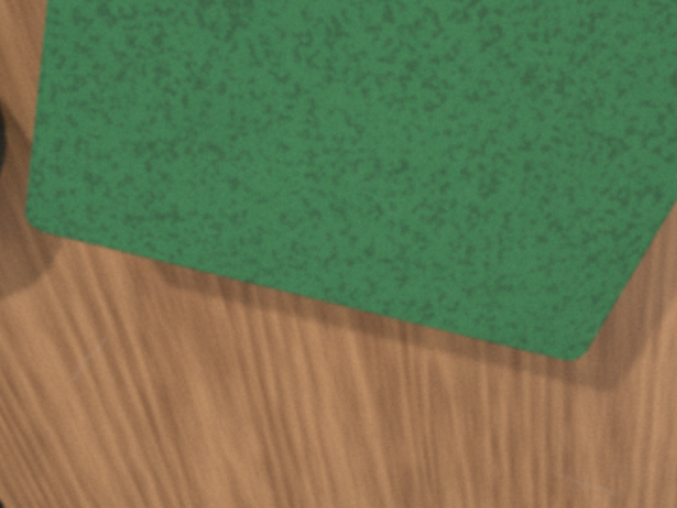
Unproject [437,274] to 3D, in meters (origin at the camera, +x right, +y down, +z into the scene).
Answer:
(0.018, 0.004, 0.159)

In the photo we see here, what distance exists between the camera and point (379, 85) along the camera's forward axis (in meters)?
0.139

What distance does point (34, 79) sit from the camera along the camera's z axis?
0.569 feet

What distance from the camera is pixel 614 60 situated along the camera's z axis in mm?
136

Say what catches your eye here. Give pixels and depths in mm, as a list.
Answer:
- sponge (364, 83): 139 mm

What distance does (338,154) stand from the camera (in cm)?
14.6

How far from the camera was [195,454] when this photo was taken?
232 millimetres

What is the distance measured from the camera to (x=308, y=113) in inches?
5.59

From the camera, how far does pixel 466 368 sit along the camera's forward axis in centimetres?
21.3

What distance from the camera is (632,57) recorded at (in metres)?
0.136
